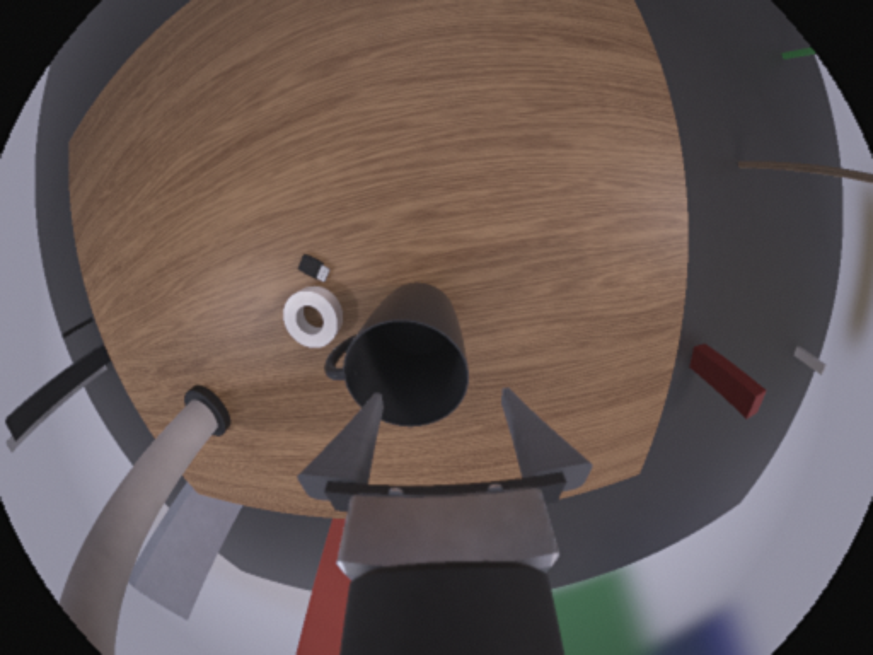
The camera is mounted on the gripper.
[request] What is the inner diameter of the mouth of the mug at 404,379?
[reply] 8.2cm
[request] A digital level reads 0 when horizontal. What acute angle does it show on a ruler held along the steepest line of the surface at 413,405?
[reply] 89 degrees
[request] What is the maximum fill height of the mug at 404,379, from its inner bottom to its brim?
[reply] 10.3cm
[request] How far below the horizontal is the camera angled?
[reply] 67 degrees
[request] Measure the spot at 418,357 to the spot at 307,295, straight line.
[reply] 12.6cm
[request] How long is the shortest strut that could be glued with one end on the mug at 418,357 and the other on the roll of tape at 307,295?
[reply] 1.9cm
